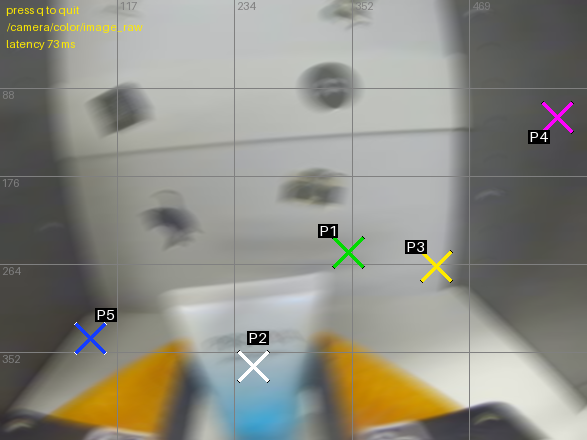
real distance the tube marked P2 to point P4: 219 mm
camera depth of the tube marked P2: 115 mm
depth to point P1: 317 mm
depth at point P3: 334 mm
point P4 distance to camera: 174 mm
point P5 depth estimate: 257 mm
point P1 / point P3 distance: 92 mm
